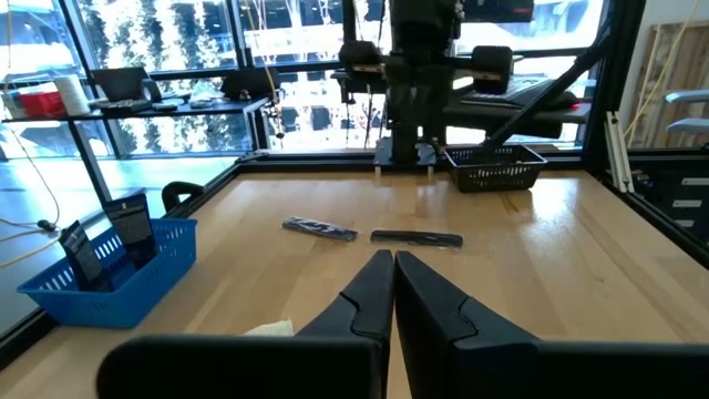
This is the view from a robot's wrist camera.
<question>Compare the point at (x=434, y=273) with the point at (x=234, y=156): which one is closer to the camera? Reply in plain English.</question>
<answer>Looks like the point at (x=434, y=273).</answer>
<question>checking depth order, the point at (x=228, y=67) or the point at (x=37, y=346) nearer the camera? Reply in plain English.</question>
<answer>Looks like the point at (x=37, y=346).</answer>
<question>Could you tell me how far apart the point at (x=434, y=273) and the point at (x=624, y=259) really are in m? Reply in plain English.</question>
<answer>Roughly 0.46m.</answer>
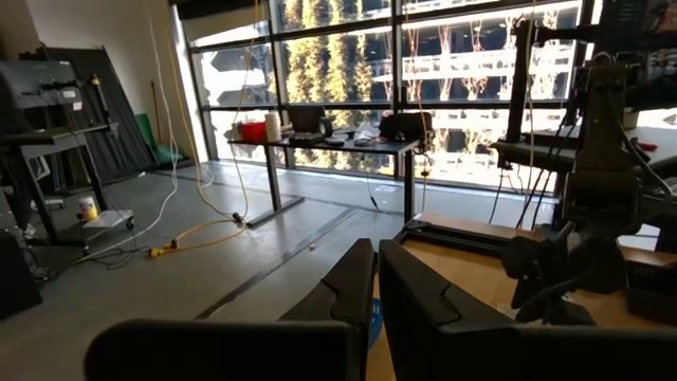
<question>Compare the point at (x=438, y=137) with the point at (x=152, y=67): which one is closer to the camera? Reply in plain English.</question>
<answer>Looks like the point at (x=438, y=137).</answer>
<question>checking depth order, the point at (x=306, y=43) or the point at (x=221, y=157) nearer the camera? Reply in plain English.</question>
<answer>Looks like the point at (x=306, y=43).</answer>
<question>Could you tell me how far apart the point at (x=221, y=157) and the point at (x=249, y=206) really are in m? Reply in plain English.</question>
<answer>Roughly 1.75m.</answer>
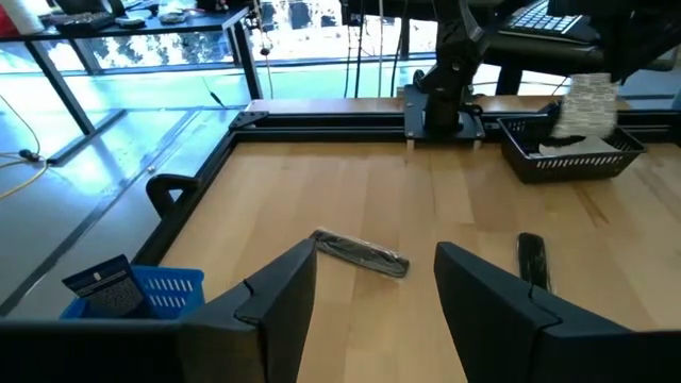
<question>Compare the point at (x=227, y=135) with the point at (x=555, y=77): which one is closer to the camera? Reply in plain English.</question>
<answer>Looks like the point at (x=227, y=135).</answer>
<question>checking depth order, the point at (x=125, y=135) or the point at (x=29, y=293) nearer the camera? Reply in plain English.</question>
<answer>Looks like the point at (x=29, y=293).</answer>
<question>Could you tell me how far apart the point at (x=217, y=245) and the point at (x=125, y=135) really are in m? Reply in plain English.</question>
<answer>Roughly 2.55m.</answer>
